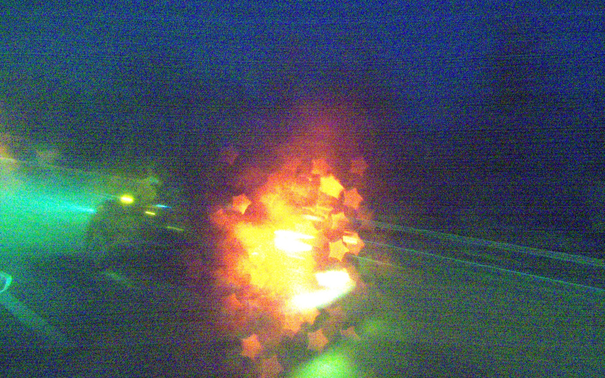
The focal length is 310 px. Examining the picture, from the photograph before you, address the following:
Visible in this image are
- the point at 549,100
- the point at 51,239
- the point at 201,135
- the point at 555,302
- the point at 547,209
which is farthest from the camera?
the point at 201,135

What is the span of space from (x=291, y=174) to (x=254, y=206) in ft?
145

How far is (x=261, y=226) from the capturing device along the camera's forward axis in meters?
3.34

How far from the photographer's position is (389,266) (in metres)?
8.30

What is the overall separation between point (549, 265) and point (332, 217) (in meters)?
17.2

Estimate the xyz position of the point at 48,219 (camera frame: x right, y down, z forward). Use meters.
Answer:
(-6.65, 0.56, 8.08)

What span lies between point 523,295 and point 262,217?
6.68m

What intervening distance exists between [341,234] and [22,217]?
365 inches

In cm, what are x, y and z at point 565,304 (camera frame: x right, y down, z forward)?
(555, 218, 660)

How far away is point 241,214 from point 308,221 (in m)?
0.88

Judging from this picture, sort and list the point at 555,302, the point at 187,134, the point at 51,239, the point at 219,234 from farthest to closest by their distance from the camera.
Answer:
1. the point at 187,134
2. the point at 555,302
3. the point at 51,239
4. the point at 219,234

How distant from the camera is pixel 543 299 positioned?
7.00 m

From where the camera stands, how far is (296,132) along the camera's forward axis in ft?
155

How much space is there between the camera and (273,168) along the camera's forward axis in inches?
1800

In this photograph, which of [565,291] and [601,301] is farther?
[565,291]

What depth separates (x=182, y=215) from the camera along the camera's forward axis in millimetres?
3623

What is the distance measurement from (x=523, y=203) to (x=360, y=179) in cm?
1542

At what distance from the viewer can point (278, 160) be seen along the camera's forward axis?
45.1 meters

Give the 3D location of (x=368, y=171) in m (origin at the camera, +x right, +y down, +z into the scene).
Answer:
(8.32, -3.23, 39.75)

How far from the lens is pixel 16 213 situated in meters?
8.67

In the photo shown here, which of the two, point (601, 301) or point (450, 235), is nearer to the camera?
point (601, 301)

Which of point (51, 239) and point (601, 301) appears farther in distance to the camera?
point (601, 301)

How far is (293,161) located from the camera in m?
47.2
